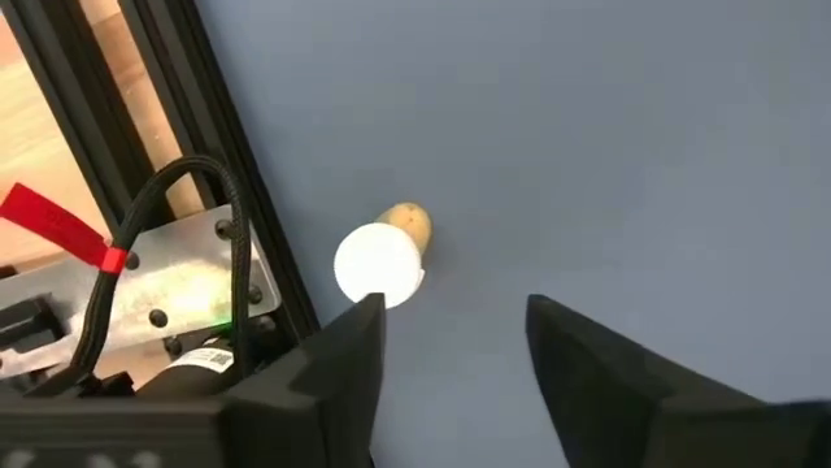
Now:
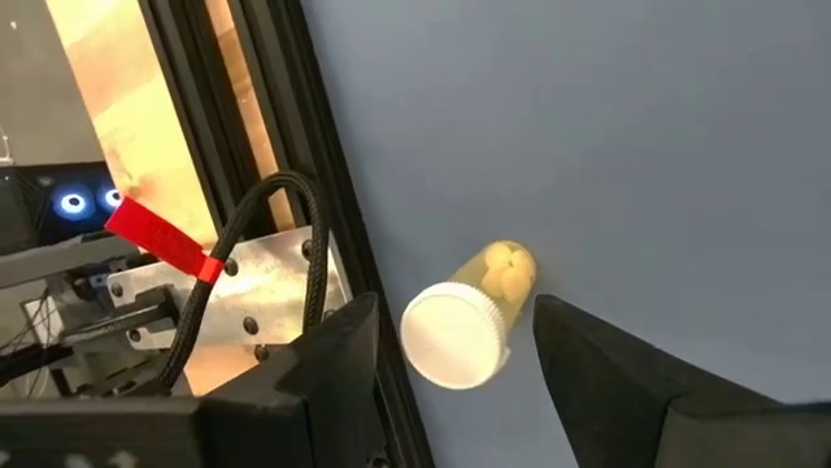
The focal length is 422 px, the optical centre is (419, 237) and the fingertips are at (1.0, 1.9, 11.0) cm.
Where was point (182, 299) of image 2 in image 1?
[66, 305]
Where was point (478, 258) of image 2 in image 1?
[382, 218]
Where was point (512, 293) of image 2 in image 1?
[417, 236]
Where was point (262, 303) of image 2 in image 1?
[171, 292]
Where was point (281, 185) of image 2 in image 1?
[189, 168]
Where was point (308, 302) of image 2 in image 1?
[234, 279]
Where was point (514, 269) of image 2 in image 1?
[415, 223]
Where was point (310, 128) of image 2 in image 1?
[214, 114]
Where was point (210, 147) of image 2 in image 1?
[96, 138]
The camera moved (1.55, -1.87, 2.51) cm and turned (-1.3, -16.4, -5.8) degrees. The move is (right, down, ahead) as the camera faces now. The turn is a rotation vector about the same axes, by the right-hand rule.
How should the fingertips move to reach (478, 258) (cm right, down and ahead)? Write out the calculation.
In image 1: (382, 218)
Lens distortion: small
Without the rotation = (382, 218) rotated by (1.3, 16.4, 5.8) degrees = (507, 210)
Disparity in y = 210 - 258 = -48 px
Pixels from centre = 210 - 237 = -27 px
Depth = (focal length * move down - pixels from centre * move ahead) / disparity = (422 * (-1.87) - (-27) * 2.51) / (-48) = (-789.14 - (-67.77)) / (-48) = -721.37 / (-48) = 15.0 cm
Right of the camera = (x - centre x) * depth / focal length = (478 - 419) * 15.0 / 422 = 2.1 cm
Down from the camera = (y - centre y) * depth / focal length = (258 - 237) * 15.0 / 422 = 0.7 cm
From the fingertips = (right, down, depth) - fingertips = (2.1, 0.7, 15.0) - (1.0, 1.9, 11.0) = (1.1, -1.2, 4.0) cm
Between the fingers? no
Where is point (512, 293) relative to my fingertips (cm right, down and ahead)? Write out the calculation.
In image 1: (417, 236)
Lens distortion: small
Without the rotation = (417, 236) rotated by (1.3, 16.4, 5.8) degrees = (541, 232)
Disparity in y = 232 - 293 = -61 px
Pixels from centre = 232 - 237 = -5 px
Depth = (focal length * move down - pixels from centre * move ahead) / disparity = (422 * (-1.87) - (-5) * 2.51) / (-61) = (-789.14 - (-12.55)) / (-61) = -776.59 / (-61) = 12.7 cm
Right of the camera = (x - centre x) * depth / focal length = (512 - 419) * 12.7 / 422 = 2.8 cm
Down from the camera = (y - centre y) * depth / focal length = (293 - 237) * 12.7 / 422 = 1.7 cm
From the fingertips = (right, down, depth) - fingertips = (2.8, 1.7, 12.7) - (1.0, 1.9, 11.0) = (1.8, -0.2, 1.7) cm
Between the fingers? no
